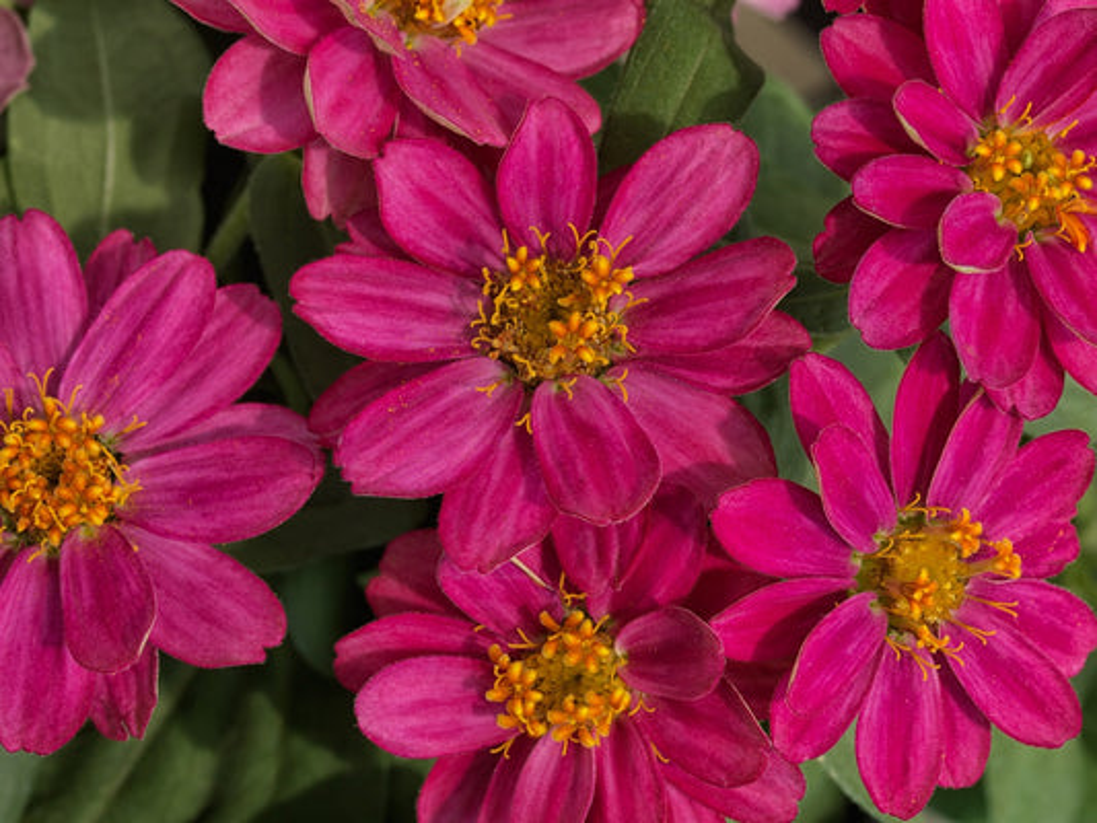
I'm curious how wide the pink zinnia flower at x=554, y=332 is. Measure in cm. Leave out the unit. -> 5
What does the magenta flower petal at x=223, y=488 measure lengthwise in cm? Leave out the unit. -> 2
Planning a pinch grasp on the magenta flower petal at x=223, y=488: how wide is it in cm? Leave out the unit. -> 1
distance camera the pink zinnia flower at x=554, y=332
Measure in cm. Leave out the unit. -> 18
